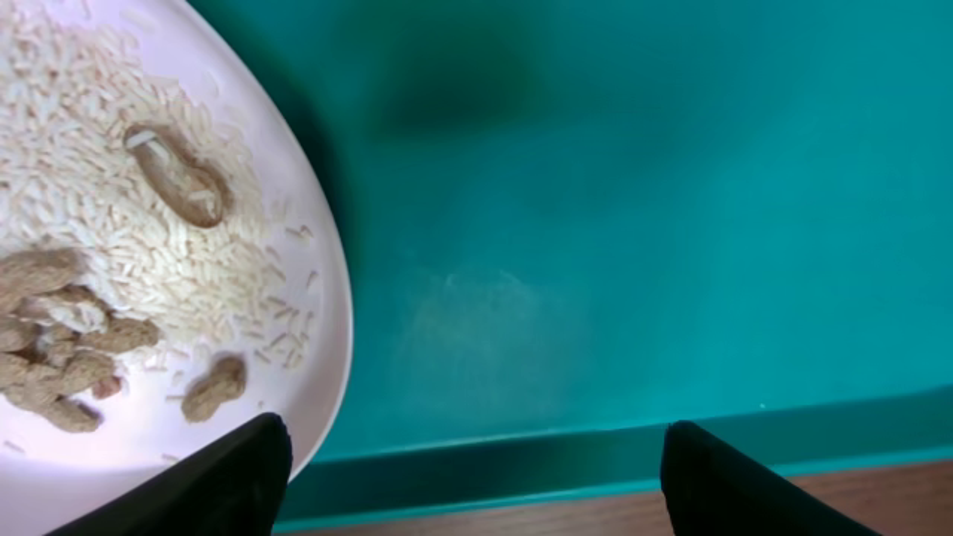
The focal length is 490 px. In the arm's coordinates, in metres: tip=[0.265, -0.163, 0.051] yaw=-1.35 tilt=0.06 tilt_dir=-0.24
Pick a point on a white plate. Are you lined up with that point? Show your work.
White plate: pixel (70, 471)
Spot straight below the gripper: (470, 308)
Error right in the image ≈ -0.137 m
Error up in the image ≈ -0.062 m
Image right, in the arm's axes = (cos(yaw), sin(yaw)) = (cos(-1.35), sin(-1.35)) = (0.219, -0.976)
Image up, in the arm's axes = (-sin(yaw), cos(yaw)) = (0.976, 0.219)
Move = error right × image right + error up × image up = -0.137 × (0.219, -0.976) + (-0.062) × (0.976, 0.219) = (-0.091, 0.120) m
Goal = tip + move = (0.265, -0.163) + (-0.091, 0.120) = (0.174, -0.043) m
Length of the move = √((-0.091)² + 0.120²) = 0.151 m
Lined up (within 0.02 m)? 0.151 ≥ 0.02, so no
